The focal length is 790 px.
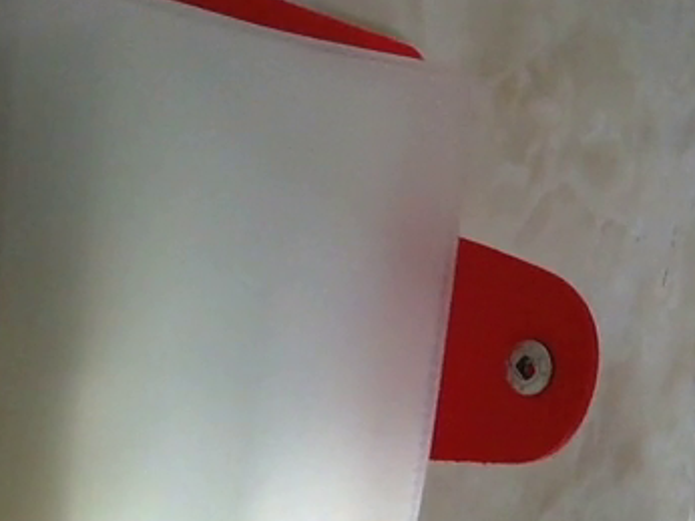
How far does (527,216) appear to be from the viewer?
0.612ft

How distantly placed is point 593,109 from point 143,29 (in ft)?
0.45

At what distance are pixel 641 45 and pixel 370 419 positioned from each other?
14.2 centimetres

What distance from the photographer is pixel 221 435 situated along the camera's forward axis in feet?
0.39

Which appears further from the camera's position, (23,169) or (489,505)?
(489,505)

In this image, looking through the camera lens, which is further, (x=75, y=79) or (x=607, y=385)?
(x=607, y=385)

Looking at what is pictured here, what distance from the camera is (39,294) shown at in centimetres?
9.3

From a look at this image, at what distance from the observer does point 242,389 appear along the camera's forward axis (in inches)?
4.68

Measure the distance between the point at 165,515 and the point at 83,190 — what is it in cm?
4.7

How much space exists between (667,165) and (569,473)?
4.04 inches

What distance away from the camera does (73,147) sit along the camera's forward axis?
0.308 ft

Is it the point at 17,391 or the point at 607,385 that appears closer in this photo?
the point at 17,391

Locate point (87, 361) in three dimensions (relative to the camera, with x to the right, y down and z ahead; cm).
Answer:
(-3.2, 1.2, 9.9)

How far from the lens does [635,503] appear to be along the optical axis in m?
0.29

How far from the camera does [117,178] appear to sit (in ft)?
0.32

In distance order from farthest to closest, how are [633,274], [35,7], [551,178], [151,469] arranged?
[633,274]
[551,178]
[151,469]
[35,7]

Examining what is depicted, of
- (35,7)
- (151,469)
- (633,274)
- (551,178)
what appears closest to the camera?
(35,7)

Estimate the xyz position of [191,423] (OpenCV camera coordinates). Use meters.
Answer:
(-0.022, 0.023, 0.113)

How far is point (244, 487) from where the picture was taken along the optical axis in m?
0.12

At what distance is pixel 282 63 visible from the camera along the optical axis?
0.12 m

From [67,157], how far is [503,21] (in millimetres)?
103

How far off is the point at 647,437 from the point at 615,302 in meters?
0.08

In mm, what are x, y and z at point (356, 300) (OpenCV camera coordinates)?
(2, 7, 131)
